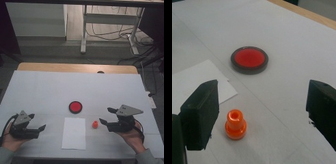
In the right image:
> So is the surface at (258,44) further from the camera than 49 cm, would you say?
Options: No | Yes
No
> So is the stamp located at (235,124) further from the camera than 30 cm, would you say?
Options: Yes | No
No
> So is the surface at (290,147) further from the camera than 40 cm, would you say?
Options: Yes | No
No
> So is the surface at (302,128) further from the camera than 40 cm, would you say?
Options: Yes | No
No
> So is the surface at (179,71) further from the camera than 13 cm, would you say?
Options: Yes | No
Yes
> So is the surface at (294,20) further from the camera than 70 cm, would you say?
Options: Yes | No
No
